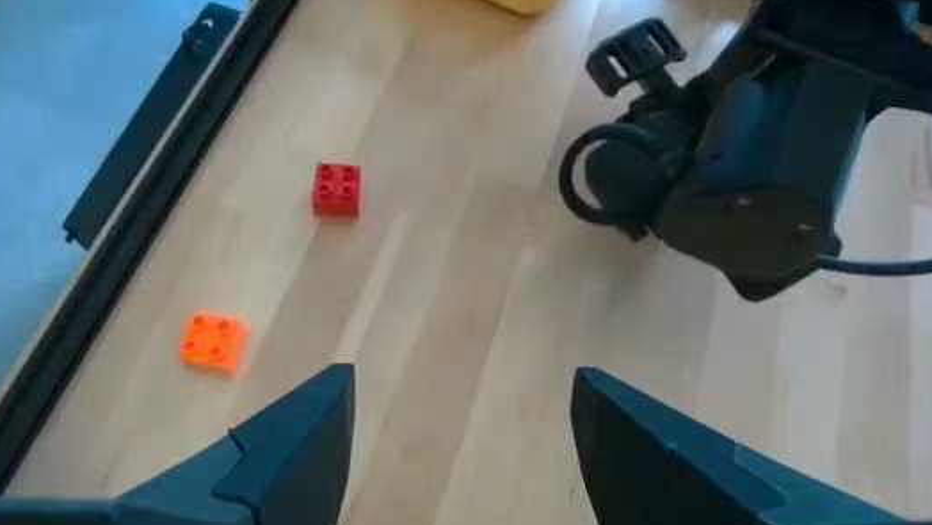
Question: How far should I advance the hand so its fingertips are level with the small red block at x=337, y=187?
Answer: Around 31.1 centimetres.

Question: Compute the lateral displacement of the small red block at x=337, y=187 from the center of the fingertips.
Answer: Left by 6.4 centimetres.

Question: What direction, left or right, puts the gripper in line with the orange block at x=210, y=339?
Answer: Left.

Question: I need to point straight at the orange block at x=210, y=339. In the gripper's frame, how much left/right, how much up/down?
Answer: Left by 13.7 centimetres, down by 9.5 centimetres.

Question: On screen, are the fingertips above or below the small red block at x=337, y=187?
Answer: Below.

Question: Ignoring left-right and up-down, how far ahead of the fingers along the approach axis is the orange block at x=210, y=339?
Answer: Around 23.1 centimetres.

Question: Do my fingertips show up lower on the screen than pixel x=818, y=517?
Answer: No.

